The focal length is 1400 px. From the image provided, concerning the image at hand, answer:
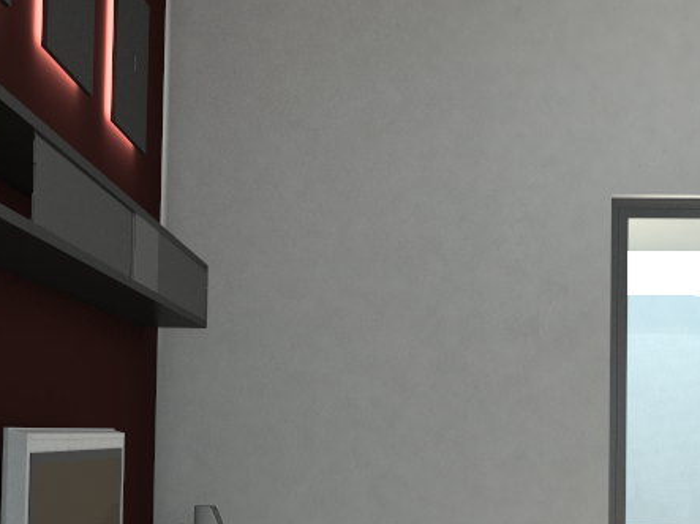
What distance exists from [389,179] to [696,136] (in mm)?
1520

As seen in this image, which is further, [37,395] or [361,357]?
[361,357]

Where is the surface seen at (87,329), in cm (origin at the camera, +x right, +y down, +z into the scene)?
(-103, 26, 545)

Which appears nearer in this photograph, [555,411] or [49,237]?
[49,237]

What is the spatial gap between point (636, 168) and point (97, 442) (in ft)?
11.2

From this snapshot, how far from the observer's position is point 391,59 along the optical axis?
7.16 meters

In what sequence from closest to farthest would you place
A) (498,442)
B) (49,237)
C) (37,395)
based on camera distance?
(49,237)
(37,395)
(498,442)

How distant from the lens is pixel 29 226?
136 inches

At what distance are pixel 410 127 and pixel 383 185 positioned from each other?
0.32m

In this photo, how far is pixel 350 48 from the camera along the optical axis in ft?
23.5

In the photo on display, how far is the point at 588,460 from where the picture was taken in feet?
22.6

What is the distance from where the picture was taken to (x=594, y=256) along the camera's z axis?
23.0 feet

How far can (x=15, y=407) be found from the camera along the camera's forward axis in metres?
4.41

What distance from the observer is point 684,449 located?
6.98 meters

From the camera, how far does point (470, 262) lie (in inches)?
276

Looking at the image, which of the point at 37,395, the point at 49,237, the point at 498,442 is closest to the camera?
the point at 49,237

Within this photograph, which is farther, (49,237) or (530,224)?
(530,224)

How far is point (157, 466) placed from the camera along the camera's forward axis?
6.96 m

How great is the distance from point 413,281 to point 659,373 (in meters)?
1.31

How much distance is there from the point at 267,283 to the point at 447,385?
3.40 feet

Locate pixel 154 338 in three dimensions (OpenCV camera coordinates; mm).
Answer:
(-975, 381, 6925)

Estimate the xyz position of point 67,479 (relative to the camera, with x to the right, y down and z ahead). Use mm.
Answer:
(-880, 675, 4293)

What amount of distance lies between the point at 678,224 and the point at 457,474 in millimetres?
1669
